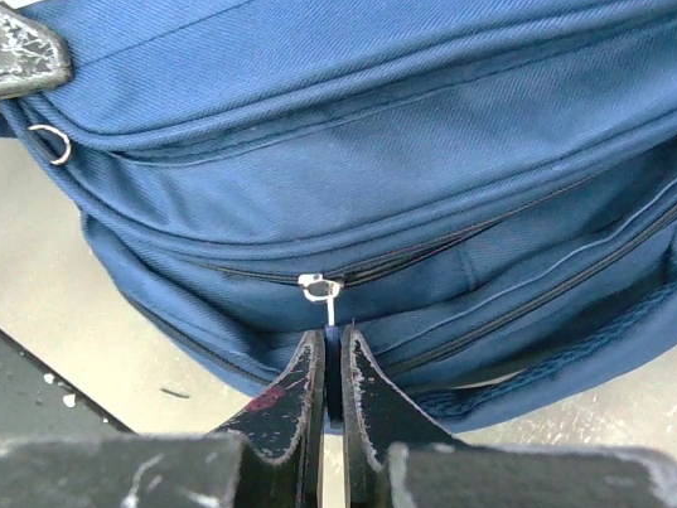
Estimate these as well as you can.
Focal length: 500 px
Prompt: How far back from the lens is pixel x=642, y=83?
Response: I'd say 12.8 centimeters.

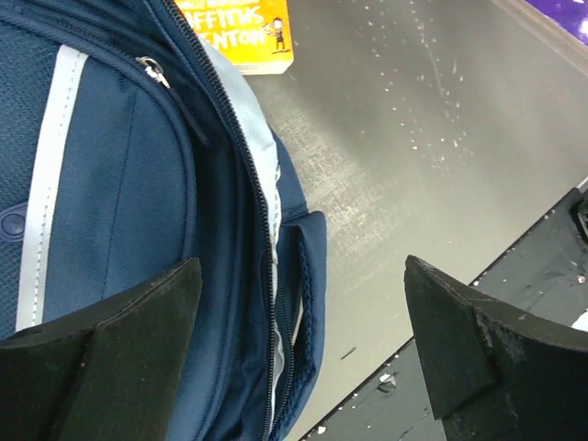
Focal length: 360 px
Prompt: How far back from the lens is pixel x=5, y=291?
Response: I'd say 13.4 centimeters.

